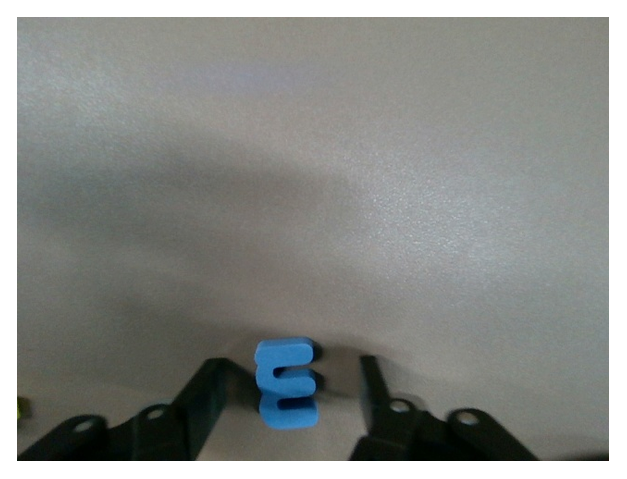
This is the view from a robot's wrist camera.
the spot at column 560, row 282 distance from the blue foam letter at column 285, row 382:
13 cm.
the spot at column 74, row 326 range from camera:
15 cm.
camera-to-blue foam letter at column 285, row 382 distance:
15 cm.
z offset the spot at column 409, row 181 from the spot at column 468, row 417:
4 cm.
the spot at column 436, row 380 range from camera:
16 cm.
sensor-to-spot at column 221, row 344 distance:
15 cm.
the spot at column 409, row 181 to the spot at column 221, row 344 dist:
10 cm.
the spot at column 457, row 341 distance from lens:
16 cm.
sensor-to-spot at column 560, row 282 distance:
16 cm.
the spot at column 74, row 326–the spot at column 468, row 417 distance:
15 cm.
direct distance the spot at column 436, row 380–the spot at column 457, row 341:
2 cm.
